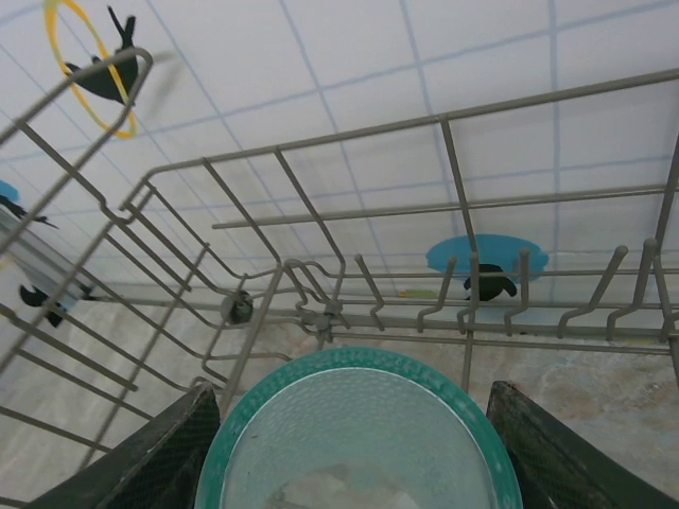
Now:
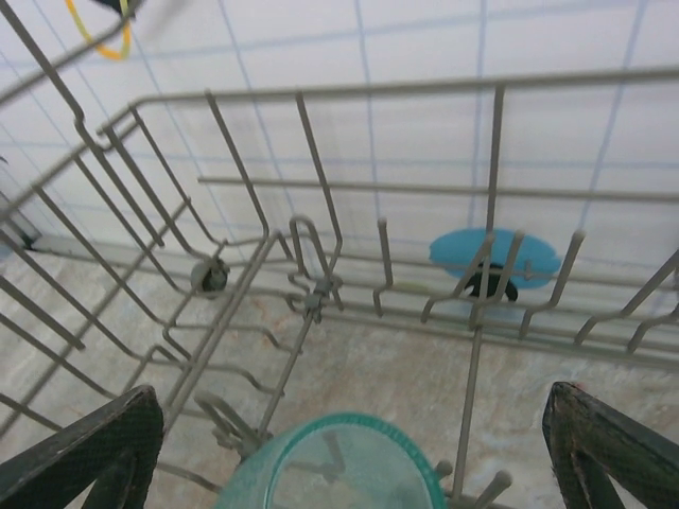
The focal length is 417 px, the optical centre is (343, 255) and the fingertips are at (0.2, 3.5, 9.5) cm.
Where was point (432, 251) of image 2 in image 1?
[428, 260]
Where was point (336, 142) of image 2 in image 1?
[321, 180]
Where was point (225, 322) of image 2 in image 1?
[247, 353]
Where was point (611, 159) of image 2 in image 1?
[566, 164]
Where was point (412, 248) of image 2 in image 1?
[410, 260]
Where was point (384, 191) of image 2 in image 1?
[372, 216]
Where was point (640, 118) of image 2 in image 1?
[581, 127]
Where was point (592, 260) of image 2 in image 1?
[573, 251]
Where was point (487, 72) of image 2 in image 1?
[436, 110]
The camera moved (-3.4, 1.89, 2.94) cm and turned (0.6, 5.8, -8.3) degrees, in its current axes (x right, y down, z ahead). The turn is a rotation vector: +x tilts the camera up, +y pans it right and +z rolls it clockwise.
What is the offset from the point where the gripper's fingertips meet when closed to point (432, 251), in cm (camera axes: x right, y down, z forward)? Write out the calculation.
In image 1: (428, 260)
Lens distortion: small
With the camera's turn undone = (428, 260) rotated by (-0.6, -5.8, 8.3) degrees = (383, 273)
Disparity in x = 383 - 432 = -49 px
Pixels from centre = 383 - 343 = 40 px
Depth = (focal length * move right - pixels from centre * move ahead) / disparity = (417 * (-3.4) - 40 * 2.94) / (-49) = (-1417.8 - 117.6) / (-49) = -1535.4 / (-49) = 31.3 cm
Right of the camera = (x - centre x) * depth / focal length = (432 - 343) * 31.3 / 417 = 6.7 cm
Down from the camera = (y - centre y) * depth / focal length = (251 - 255) * 31.3 / 417 = -0.3 cm
From the fingertips = (right, down, depth) - fingertips = (6.7, -0.3, 31.3) - (0.2, 3.5, 9.5) = (6.5, -3.8, 21.8) cm
Between the fingers? no
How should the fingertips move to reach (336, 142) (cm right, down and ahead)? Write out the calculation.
In image 1: (321, 180)
Lens distortion: small
With the camera's turn undone = (321, 180) rotated by (-0.6, -5.8, 8.3) degrees = (289, 178)
Disparity in x = 289 - 336 = -47 px
Pixels from centre = 289 - 343 = -54 px
Depth = (focal length * move right - pixels from centre * move ahead) / disparity = (417 * (-3.4) - (-54) * 2.94) / (-47) = (-1417.8 - (-158.76)) / (-47) = -1259.04 / (-47) = 26.8 cm
Right of the camera = (x - centre x) * depth / focal length = (336 - 343) * 26.8 / 417 = -0.4 cm
Down from the camera = (y - centre y) * depth / focal length = (142 - 255) * 26.8 / 417 = -7.3 cm
From the fingertips = (right, down, depth) - fingertips = (-0.4, -7.3, 26.8) - (0.2, 3.5, 9.5) = (-0.6, -10.8, 17.3) cm
Between the fingers? no
